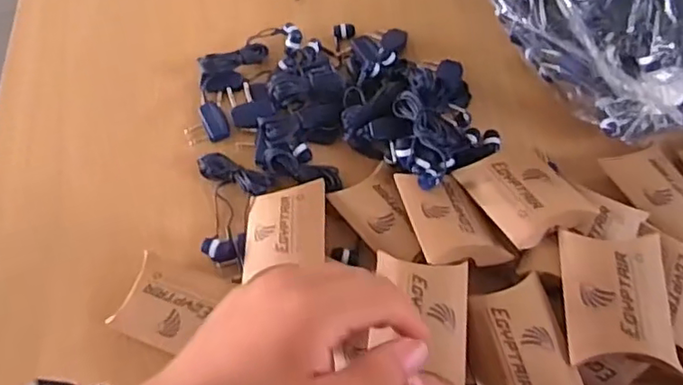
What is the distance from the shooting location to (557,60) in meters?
0.433

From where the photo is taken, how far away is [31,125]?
0.454 meters

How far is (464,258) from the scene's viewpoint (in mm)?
380

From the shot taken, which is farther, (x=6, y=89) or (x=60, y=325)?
(x=6, y=89)

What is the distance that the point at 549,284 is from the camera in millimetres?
371

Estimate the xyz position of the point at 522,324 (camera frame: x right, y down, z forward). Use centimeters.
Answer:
(10.4, 7.6, 35.6)

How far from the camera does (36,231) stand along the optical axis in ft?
1.353

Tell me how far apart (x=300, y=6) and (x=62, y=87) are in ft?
0.711

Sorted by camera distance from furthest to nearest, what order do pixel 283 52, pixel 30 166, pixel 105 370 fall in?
pixel 283 52 → pixel 30 166 → pixel 105 370

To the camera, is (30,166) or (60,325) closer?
(60,325)

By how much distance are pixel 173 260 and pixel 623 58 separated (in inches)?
12.96

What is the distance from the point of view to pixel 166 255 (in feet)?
1.325

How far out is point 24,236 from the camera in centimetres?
41.2

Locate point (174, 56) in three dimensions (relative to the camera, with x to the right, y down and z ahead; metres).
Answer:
(-0.145, -0.118, 0.503)

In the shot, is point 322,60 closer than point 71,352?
No

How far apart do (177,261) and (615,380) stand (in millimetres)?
278

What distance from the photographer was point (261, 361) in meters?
0.244

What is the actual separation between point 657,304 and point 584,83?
0.158 meters

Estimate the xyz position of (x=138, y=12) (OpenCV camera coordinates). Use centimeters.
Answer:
(-18.9, -16.8, 53.6)

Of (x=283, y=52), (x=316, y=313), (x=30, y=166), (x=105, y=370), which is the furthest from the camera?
(x=283, y=52)

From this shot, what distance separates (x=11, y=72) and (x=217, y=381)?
376 millimetres

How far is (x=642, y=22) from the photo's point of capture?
38.4 cm

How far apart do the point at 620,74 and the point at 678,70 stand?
0.032 metres
